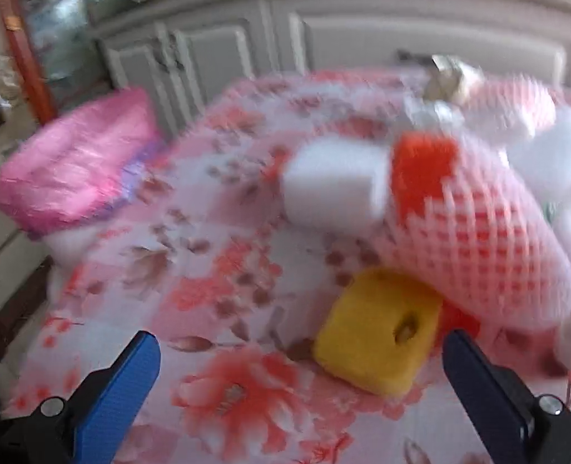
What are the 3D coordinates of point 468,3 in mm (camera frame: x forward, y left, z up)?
(468, -334, 430)

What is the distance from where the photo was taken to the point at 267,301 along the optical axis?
22.5 cm

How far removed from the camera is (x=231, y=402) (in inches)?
6.93

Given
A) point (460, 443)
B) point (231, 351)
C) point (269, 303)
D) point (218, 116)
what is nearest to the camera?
point (460, 443)

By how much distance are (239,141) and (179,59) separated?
2.338 ft

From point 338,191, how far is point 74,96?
55.69 inches

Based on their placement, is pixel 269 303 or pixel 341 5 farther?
pixel 341 5

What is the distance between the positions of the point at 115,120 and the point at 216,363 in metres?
0.286

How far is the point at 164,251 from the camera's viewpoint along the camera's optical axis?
280mm

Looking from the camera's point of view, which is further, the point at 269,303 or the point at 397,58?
the point at 397,58

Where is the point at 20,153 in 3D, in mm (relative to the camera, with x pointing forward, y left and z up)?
(390, 398, 118)

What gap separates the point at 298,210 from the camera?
0.249 metres

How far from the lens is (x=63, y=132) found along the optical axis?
0.448m

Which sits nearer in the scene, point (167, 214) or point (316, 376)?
point (316, 376)

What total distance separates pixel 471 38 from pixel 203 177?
57.0 centimetres

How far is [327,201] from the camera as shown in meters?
0.234

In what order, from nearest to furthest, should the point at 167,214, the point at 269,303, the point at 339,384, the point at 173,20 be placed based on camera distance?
the point at 339,384 < the point at 269,303 < the point at 167,214 < the point at 173,20

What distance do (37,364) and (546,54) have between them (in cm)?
85.8

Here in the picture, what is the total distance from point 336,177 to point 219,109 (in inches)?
13.13

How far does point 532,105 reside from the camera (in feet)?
0.768

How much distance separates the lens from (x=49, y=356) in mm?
215

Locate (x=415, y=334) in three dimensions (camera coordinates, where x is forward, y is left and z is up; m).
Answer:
(0.157, -0.064, -0.051)

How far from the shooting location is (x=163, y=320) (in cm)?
22.7
